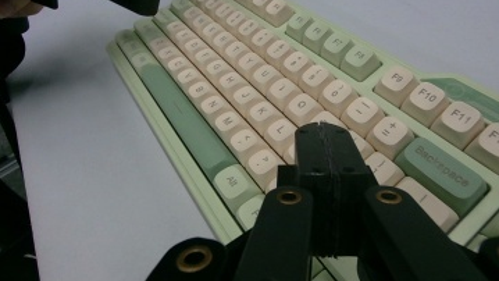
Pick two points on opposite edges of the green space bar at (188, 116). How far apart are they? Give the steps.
Physical size ≈ 1.6 cm
Edge pixels: (174, 126), (196, 111)
Size in the image = sqrt((196 - 174)^2 + (126 - 111)^2) = 27 px
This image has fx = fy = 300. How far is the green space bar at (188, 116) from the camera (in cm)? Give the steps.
Depth = focal length * physical size / size in the image = 300 * 1.6 / 27 = 17.8 cm
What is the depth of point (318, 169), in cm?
8.0
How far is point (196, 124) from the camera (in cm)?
18.0
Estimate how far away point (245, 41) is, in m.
0.22
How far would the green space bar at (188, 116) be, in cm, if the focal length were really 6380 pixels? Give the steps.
Depth = focal length * physical size / size in the image = 6380 * 1.6 / 27 = 378.1 cm
